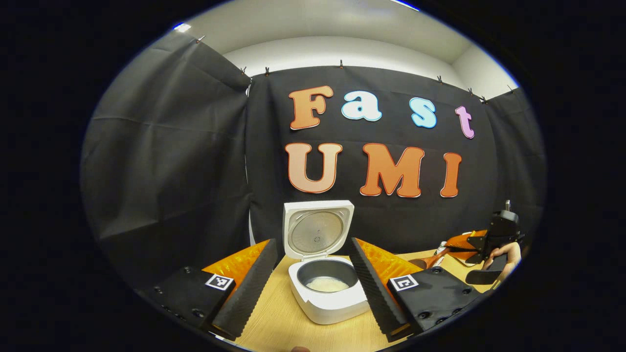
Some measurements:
Is the distance from the camera to the spot at pixel [361, 133] greater than the distance to the spot at pixel [256, 258]? Reply YES or NO.
YES.
how far away is the spot at pixel [204, 175] from the camera in this shot
(Unit: inches)
Approx. 23.6 inches.
Say the depth of the spot at pixel [405, 135]. (Unit: inches)
Approx. 29.4 inches.
The spot at pixel [191, 247]: less than 42 inches from camera? Reply YES or NO.
YES.
